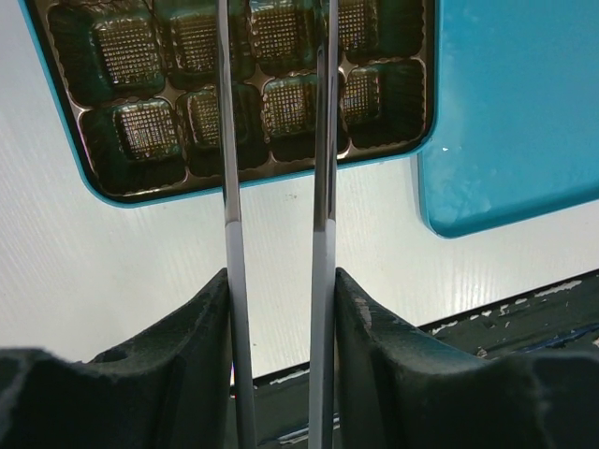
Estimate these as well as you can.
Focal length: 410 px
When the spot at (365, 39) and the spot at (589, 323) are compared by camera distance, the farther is the spot at (589, 323).
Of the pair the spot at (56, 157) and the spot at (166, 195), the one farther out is the spot at (56, 157).
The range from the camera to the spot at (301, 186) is 27.2 centimetres.
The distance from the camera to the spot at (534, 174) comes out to 31.1 centimetres.
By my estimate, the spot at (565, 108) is 29.5 centimetres from the camera.
